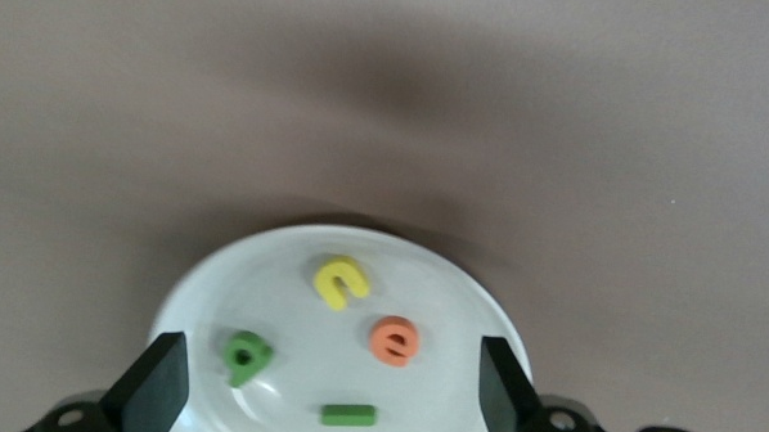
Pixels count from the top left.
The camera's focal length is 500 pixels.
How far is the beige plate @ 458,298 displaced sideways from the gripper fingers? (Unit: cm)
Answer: 5.6 centimetres right
